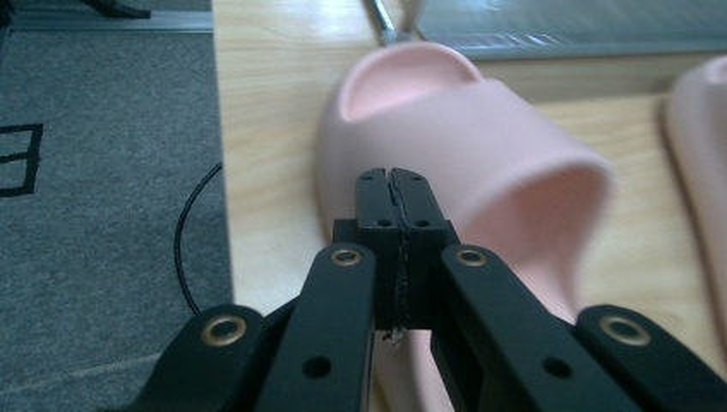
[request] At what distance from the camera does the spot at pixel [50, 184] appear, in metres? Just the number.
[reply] 0.837
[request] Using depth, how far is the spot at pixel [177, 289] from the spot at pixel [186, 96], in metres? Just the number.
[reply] 0.544
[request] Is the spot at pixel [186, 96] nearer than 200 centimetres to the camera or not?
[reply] Yes.
